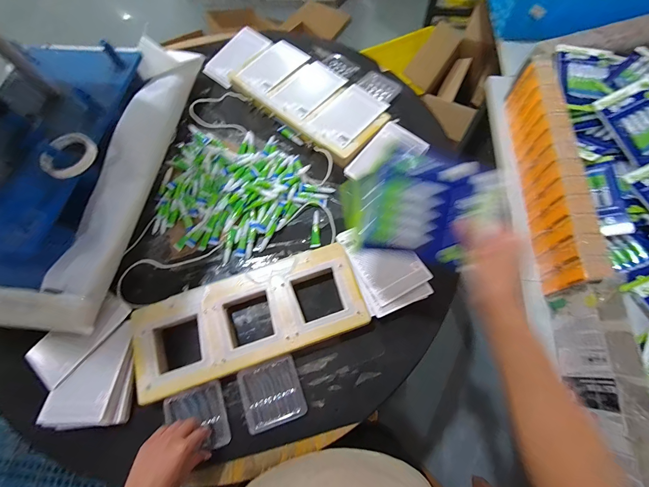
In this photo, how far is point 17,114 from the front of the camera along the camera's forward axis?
57.6 centimetres

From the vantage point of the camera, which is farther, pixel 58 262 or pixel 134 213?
pixel 134 213

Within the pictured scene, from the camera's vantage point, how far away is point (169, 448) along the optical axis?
419 mm

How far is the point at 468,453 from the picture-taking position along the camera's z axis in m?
1.170

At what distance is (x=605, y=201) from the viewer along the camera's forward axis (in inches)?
22.45

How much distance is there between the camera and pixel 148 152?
0.645 m

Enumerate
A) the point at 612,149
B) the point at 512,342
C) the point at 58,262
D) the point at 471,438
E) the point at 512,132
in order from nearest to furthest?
1. the point at 512,342
2. the point at 58,262
3. the point at 612,149
4. the point at 512,132
5. the point at 471,438

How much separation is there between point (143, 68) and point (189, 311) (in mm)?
601

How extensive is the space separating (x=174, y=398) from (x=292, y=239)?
0.365m

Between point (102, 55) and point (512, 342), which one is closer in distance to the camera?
point (512, 342)

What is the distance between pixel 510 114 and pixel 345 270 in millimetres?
578

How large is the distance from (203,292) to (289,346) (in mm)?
199

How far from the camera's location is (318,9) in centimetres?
200.5

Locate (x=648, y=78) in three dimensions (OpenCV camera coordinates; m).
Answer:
(0.673, -0.343, 0.611)

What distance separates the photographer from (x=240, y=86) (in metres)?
0.787

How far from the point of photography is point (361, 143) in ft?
2.251

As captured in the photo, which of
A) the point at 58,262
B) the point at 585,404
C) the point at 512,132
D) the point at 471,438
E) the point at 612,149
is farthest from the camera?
the point at 471,438

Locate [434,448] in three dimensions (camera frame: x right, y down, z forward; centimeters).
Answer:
(42.6, 79.0, 113.6)

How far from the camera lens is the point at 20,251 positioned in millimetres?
510

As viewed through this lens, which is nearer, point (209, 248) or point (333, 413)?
point (333, 413)

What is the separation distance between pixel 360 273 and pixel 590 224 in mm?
401

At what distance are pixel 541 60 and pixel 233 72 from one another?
0.756 m

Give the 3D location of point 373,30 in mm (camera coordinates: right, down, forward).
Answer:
(370, -1606, 2214)
